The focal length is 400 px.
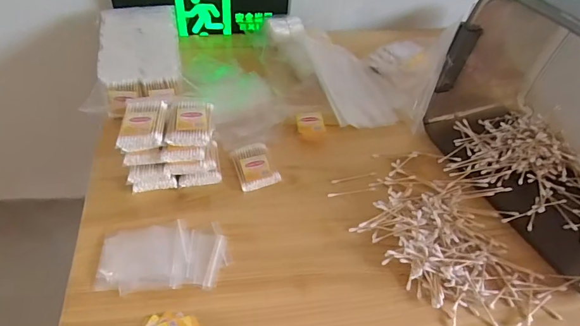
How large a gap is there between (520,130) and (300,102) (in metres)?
0.35

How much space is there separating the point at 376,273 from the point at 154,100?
381mm

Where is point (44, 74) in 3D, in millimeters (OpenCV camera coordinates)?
(-734, -264, 1206)

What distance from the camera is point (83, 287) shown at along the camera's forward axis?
0.47 m

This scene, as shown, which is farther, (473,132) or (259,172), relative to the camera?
(473,132)

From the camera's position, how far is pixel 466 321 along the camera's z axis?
1.546ft

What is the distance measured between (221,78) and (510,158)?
49.5 cm

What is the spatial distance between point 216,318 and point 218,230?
0.369ft

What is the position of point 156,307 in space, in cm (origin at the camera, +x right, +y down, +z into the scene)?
(-15.2, 16.6, 46.1)

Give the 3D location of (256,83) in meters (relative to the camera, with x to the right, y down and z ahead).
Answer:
(-0.060, -0.142, 0.715)

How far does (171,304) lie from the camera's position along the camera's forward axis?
464mm

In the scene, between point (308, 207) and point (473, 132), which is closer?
point (308, 207)

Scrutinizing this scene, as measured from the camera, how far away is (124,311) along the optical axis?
1.492ft

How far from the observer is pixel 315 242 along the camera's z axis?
53.2 centimetres

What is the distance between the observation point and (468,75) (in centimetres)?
85.3

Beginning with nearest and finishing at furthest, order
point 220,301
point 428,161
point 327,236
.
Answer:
point 220,301
point 327,236
point 428,161

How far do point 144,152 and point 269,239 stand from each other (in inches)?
8.12

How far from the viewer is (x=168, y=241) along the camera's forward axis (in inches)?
20.12

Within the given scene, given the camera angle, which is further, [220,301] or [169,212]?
[169,212]

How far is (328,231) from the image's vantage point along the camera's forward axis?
1.785ft

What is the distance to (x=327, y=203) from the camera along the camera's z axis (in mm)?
571

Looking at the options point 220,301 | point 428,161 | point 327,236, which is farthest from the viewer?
point 428,161

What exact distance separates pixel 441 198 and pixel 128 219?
1.420 ft
